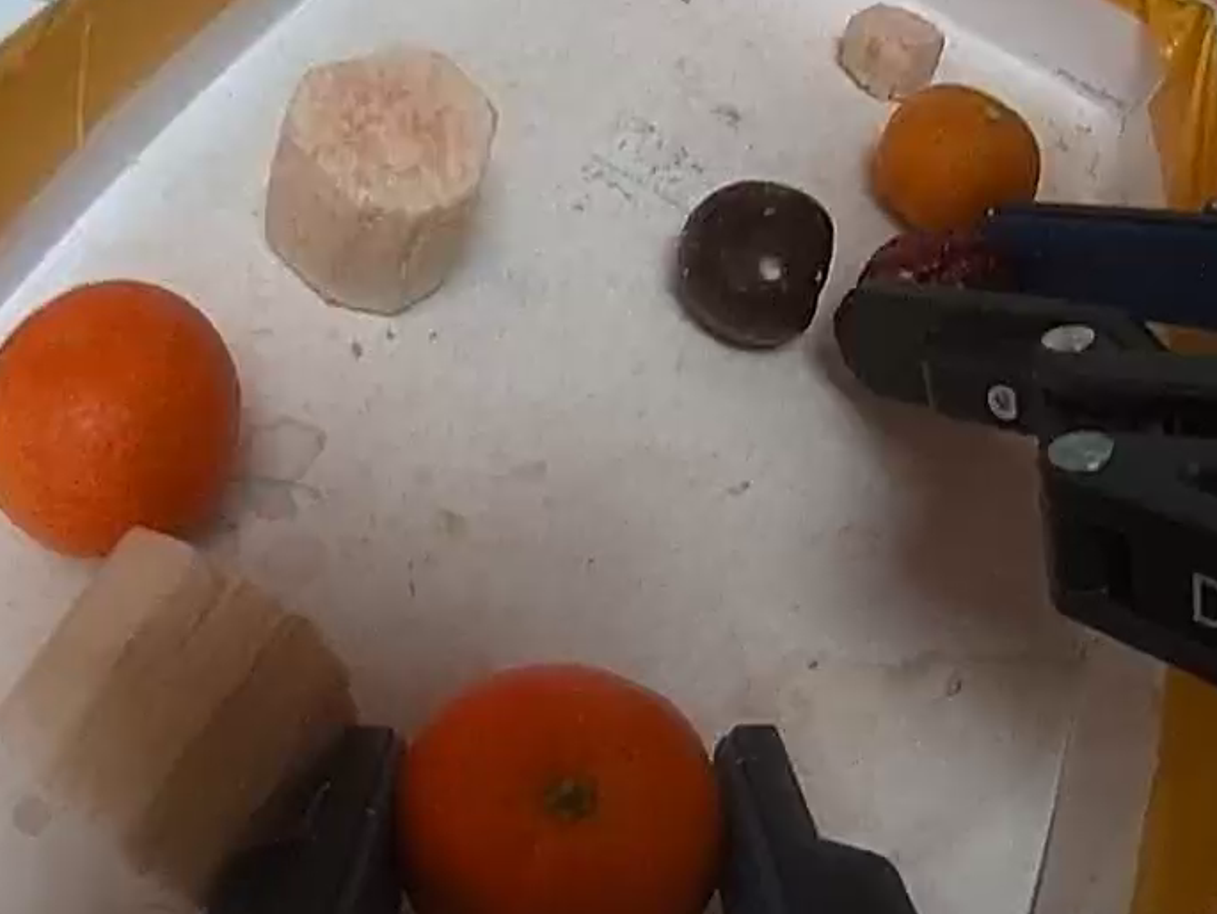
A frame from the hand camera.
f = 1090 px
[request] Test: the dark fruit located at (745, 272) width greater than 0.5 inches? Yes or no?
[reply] Yes
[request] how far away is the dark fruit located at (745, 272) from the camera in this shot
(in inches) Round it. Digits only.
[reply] 7
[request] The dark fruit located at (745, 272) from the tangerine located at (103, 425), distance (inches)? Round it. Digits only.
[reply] 4
